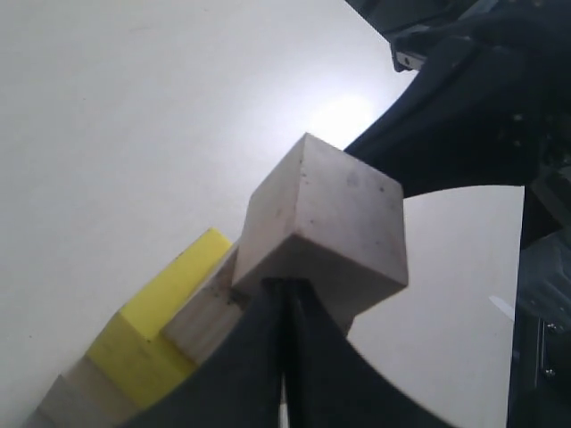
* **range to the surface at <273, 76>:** 0.557 m.
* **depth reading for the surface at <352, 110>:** 0.620 m.
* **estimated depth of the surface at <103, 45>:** 0.428 m.
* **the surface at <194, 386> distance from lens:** 0.068 m.
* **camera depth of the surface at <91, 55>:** 0.412 m.
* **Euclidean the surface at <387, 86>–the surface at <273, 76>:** 0.248 m.
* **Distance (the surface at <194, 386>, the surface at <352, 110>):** 0.582 m.
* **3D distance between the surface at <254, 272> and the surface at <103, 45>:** 0.387 m.
